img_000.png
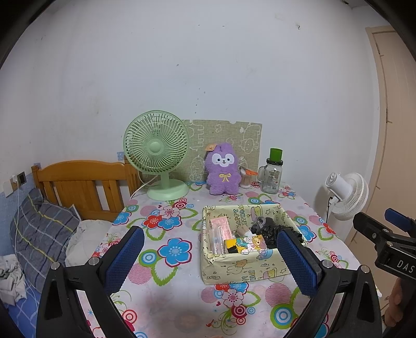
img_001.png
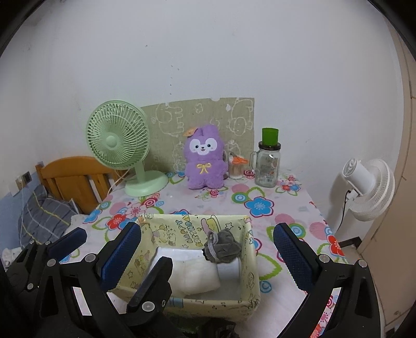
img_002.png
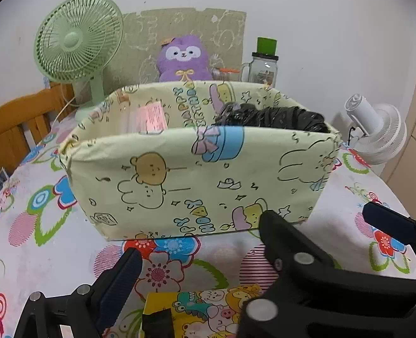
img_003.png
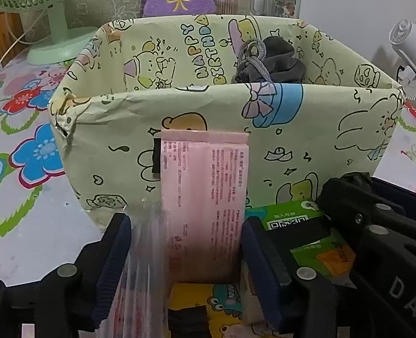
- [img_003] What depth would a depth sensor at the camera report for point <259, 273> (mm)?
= 90
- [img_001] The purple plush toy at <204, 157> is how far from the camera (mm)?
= 507
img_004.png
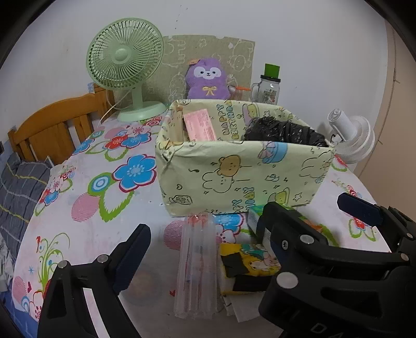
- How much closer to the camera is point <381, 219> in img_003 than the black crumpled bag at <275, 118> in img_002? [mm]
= 68
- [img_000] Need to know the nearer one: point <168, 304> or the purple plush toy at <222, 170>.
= point <168, 304>
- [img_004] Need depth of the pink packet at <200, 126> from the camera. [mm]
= 236
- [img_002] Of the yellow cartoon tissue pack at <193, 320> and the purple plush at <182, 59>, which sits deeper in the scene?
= purple plush
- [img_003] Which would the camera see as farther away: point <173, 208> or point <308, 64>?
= point <308, 64>
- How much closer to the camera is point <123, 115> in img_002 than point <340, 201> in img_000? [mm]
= 459
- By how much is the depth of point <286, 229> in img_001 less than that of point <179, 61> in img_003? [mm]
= 139
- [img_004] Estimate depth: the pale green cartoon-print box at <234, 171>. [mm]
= 143
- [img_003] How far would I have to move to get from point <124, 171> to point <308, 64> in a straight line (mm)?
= 193
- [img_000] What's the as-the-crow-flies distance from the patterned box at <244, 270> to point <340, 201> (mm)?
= 791
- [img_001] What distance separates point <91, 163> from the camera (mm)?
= 652
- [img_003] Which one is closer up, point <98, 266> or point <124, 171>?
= point <98, 266>
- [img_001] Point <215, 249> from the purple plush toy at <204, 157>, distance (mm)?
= 322
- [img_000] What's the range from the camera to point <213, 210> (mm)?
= 372
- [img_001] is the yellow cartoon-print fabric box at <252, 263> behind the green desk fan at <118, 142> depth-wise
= no
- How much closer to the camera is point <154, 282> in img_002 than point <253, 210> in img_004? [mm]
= 45
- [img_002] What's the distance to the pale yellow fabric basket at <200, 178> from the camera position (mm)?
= 119
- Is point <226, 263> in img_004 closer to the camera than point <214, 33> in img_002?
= yes
